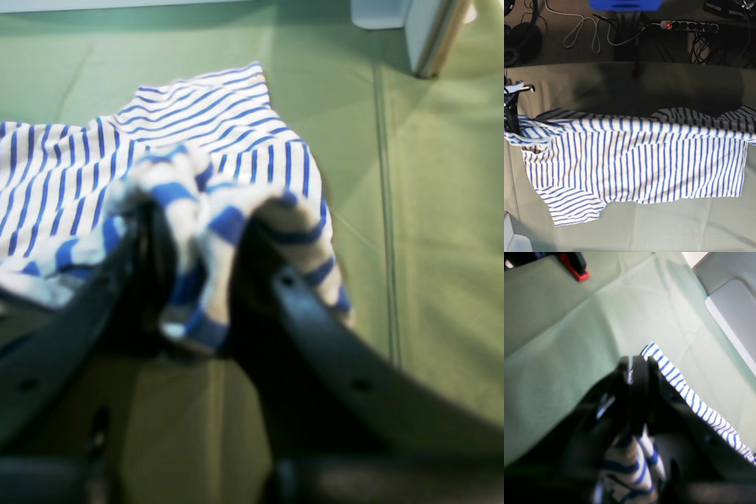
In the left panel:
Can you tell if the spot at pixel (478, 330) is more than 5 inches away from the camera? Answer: yep
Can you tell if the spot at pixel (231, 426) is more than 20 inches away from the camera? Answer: nope
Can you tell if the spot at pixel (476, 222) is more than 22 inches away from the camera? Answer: nope
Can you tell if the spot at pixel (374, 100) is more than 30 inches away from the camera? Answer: nope
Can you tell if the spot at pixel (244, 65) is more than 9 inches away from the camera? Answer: yep
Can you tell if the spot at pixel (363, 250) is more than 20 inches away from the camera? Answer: nope
